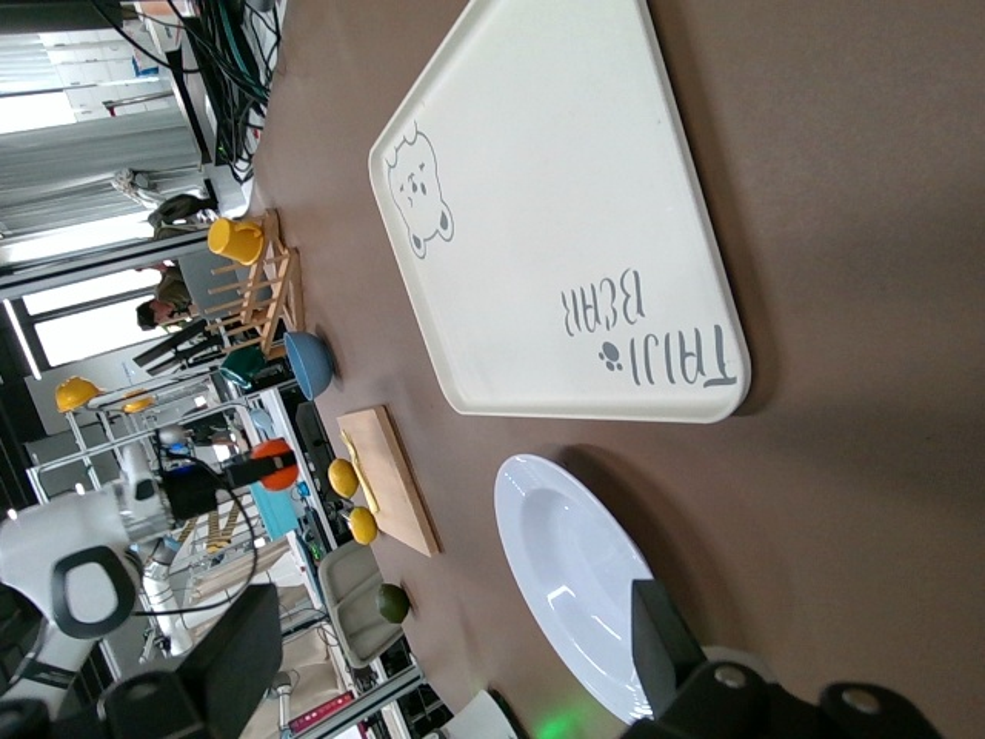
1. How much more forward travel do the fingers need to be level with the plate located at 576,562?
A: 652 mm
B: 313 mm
B
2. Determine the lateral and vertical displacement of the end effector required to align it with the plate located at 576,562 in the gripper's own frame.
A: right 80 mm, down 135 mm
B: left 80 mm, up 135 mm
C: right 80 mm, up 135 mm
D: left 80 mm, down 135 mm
A
